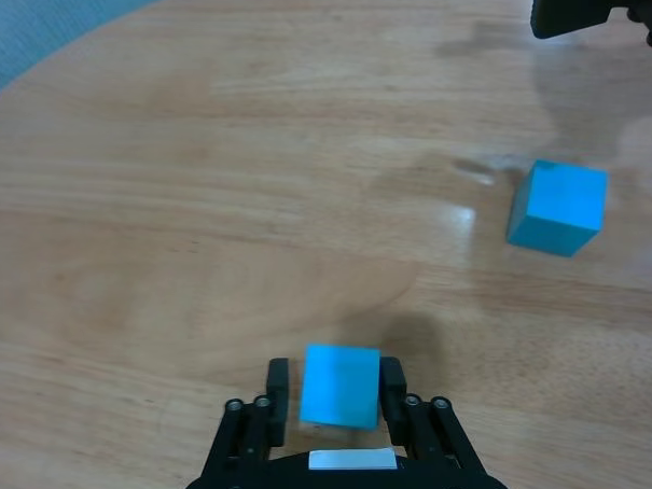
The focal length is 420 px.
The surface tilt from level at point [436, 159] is 0°.
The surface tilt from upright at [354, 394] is 89°.
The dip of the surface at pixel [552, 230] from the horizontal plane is 90°.
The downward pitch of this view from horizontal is 65°.
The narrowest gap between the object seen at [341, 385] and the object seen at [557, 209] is 88 mm.
